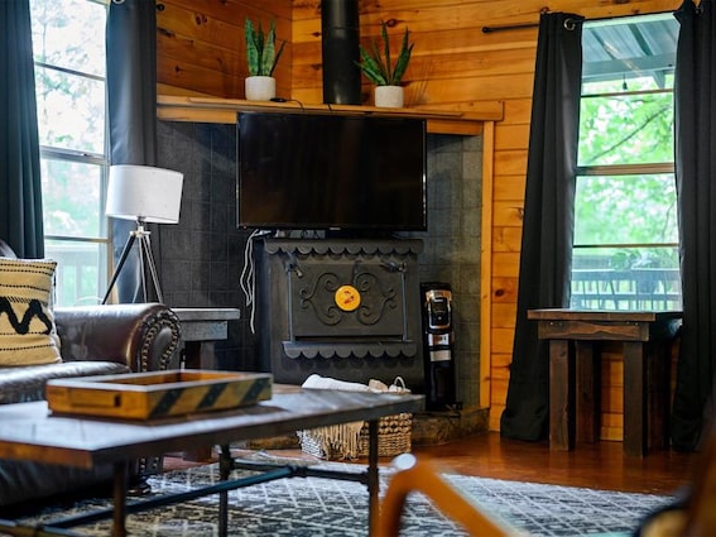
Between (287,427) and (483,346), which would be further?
(483,346)

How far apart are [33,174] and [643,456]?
295cm

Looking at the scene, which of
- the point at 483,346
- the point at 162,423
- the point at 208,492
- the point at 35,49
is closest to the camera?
the point at 162,423

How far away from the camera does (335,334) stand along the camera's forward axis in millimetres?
5283

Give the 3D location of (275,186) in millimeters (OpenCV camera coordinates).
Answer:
(-413, -413, 5418)

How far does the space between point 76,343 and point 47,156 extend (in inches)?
54.0

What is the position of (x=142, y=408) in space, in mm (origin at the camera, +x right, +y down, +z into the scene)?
(-406, 264, 2026)

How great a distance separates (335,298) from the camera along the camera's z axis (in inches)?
209

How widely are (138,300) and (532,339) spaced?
78.7 inches

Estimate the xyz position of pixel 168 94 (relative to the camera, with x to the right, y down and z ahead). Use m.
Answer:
(-0.96, -0.89, 5.47)

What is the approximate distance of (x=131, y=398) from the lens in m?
2.03

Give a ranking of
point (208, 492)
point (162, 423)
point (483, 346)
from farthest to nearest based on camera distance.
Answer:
point (483, 346), point (208, 492), point (162, 423)

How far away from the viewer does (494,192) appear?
5.83 m

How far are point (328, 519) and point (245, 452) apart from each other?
4.94 ft

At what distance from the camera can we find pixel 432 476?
131cm

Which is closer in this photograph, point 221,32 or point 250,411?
point 250,411

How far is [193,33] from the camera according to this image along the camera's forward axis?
18.7 ft

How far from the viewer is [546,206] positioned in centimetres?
551

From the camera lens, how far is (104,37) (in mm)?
5251

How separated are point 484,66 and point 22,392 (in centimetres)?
344

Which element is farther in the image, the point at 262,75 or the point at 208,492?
the point at 262,75

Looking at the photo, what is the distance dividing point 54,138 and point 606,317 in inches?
105

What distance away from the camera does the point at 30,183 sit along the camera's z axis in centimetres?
448
